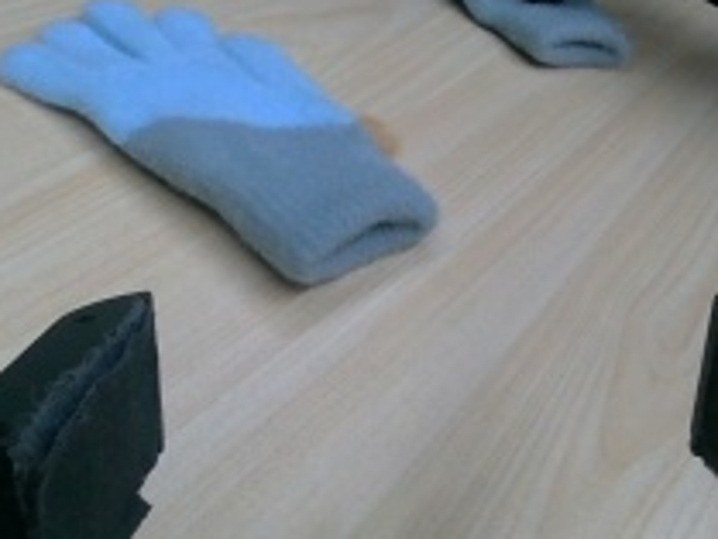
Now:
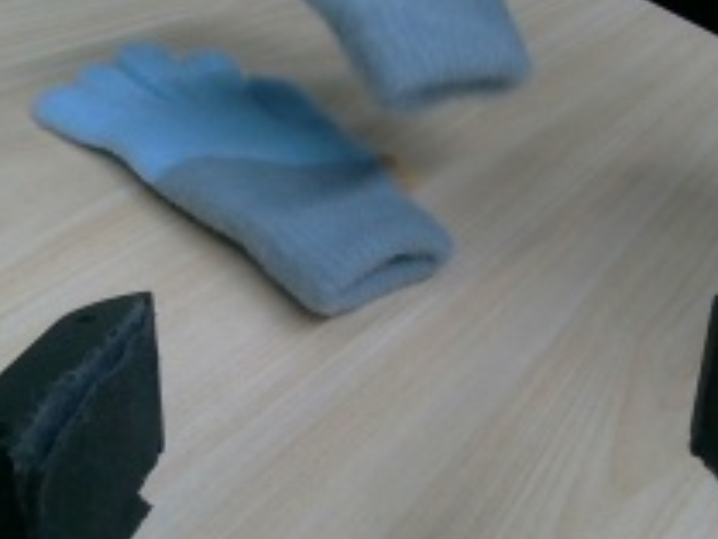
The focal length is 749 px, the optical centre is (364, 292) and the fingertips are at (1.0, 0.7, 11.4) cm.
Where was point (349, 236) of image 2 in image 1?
[329, 201]
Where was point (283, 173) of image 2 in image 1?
[261, 136]
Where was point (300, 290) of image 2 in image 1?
[277, 258]
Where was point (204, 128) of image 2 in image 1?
[177, 88]
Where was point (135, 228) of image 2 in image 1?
[103, 192]
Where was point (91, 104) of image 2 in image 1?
[55, 62]
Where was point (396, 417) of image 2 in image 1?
[379, 391]
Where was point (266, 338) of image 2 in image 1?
[242, 308]
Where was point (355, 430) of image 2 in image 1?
[336, 405]
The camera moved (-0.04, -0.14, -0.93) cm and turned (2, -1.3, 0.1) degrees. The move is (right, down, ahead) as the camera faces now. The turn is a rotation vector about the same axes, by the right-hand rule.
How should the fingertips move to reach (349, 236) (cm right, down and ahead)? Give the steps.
In image 1: (329, 201)
Lens distortion: small
Corrected for the turn = (329, 201) rotated by (-2, 1.3, -0.1) degrees = (346, 228)
Disparity in y = 228 - 236 = -8 px, too small to triangulate
Depth: about 20.1 cm
Right of the camera = (x - centre x) * depth / focal length = (349 - 364) * 20.1 / 749 = -0.4 cm
Down from the camera = (y - centre y) * depth / focal length = (236 - 292) * 20.1 / 749 = -1.5 cm
Offset = (right, down, depth) - fingertips = (-0.4, -1.5, 20.1) - (1.0, 0.7, 11.4) = (-1.4, -2.2, 8.7) cm
Is that point where the fingertips would close? no
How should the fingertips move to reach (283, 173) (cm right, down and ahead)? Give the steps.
In image 1: (261, 136)
Lens distortion: small
Corrected for the turn = (261, 136) rotated by (-2, 1.3, -0.1) degrees = (279, 164)
Disparity in y = 164 - 173 = -9 px, too small to triangulate
Depth: about 22.3 cm
Right of the camera = (x - centre x) * depth / focal length = (283 - 364) * 22.3 / 749 = -2.4 cm
Down from the camera = (y - centre y) * depth / focal length = (173 - 292) * 22.3 / 749 = -3.5 cm
Offset = (right, down, depth) - fingertips = (-2.4, -3.5, 22.3) - (1.0, 0.7, 11.4) = (-3.4, -4.2, 10.9) cm
Is that point where the fingertips would close? no
